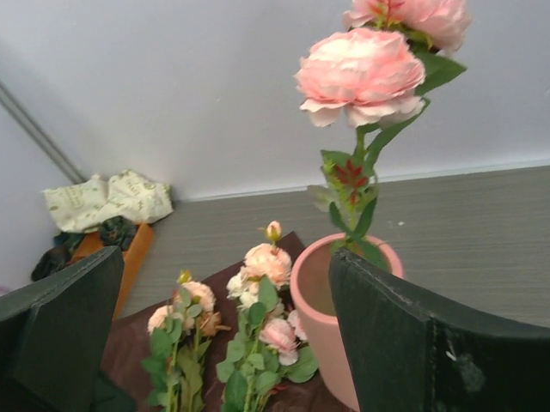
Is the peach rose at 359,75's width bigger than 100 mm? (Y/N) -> N
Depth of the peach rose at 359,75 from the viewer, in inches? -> Maybe 8.2 in.
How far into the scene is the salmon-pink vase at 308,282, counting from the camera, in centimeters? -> Estimated at 32.3 cm.
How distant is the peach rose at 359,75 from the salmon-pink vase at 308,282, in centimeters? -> My estimate is 18.0 cm.
